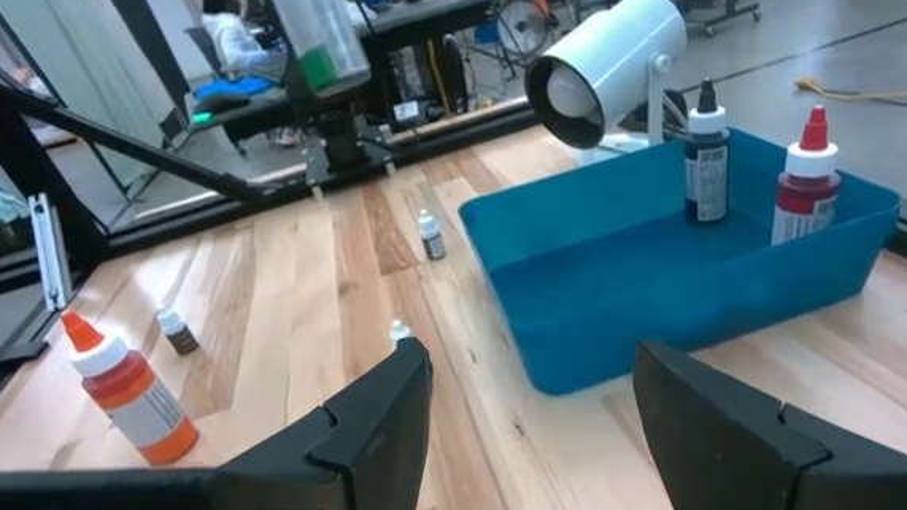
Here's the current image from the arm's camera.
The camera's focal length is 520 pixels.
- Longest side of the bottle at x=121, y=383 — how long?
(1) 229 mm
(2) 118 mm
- (2) 118 mm
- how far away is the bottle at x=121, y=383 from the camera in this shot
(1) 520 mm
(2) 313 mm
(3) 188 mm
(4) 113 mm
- (2) 313 mm
